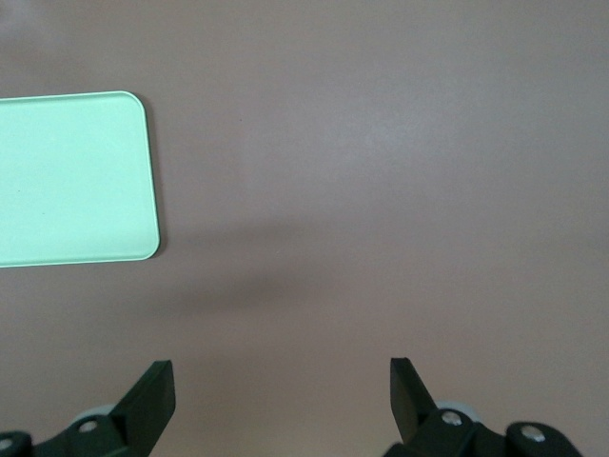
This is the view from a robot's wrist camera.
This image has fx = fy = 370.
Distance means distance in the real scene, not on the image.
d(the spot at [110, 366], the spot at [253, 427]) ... 27.3 centimetres
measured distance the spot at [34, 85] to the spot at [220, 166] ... 31.5 centimetres
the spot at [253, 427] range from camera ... 64.7 centimetres
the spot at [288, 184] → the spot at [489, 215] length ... 32.0 centimetres
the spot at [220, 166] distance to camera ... 57.9 centimetres
